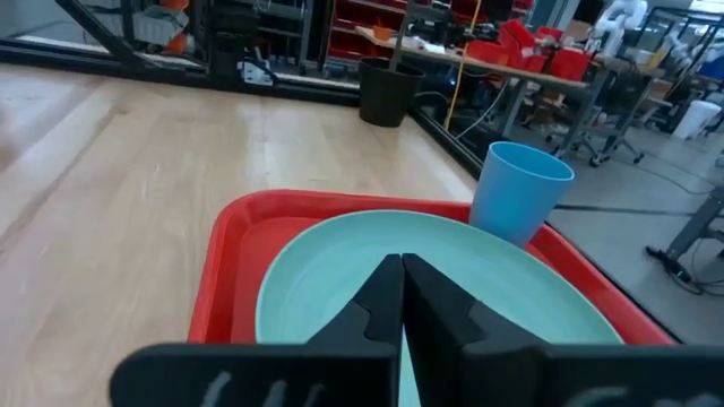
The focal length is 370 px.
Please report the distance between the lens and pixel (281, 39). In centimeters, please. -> 393.9cm
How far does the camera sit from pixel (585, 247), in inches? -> 87.6in
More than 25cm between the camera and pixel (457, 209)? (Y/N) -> Y
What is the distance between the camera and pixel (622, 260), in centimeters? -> 217.3cm
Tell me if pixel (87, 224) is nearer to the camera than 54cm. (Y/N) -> Y
